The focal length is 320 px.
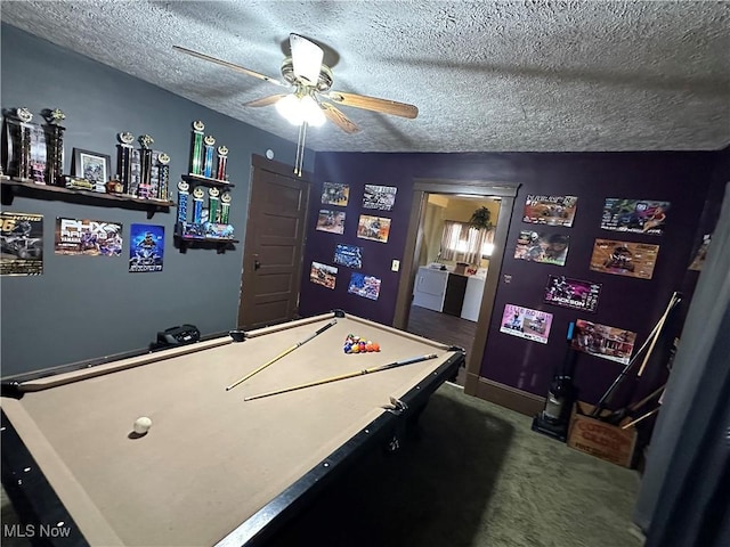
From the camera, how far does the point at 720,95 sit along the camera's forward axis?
161 centimetres

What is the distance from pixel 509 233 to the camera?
121 inches

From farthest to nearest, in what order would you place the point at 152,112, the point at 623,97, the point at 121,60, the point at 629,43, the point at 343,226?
the point at 343,226 > the point at 152,112 > the point at 121,60 > the point at 623,97 > the point at 629,43

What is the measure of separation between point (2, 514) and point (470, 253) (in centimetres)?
719

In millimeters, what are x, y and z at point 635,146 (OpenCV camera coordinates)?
(2067, -970, 2469)

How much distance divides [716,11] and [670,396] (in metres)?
1.82

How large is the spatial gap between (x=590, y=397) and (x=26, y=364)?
4.38 m

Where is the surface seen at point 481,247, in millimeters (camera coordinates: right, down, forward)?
(2559, -562, 7082)

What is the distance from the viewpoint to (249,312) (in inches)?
149

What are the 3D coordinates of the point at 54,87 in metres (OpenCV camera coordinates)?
(-2.02, -1.21, 2.11)

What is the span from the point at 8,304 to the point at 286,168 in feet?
8.58

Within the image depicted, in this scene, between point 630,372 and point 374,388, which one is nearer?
point 374,388

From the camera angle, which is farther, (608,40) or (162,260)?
(162,260)

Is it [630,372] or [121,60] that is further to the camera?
[630,372]

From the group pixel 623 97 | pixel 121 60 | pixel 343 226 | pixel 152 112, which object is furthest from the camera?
pixel 343 226

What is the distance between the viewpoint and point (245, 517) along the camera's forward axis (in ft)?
2.79

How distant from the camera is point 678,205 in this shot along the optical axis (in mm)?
2461

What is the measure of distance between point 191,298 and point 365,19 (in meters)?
2.82

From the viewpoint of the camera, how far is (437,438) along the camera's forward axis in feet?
8.06

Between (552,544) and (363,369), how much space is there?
4.34 feet

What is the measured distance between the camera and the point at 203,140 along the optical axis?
2926 millimetres

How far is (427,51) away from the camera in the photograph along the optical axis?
62.0 inches

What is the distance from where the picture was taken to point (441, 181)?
11.1 ft
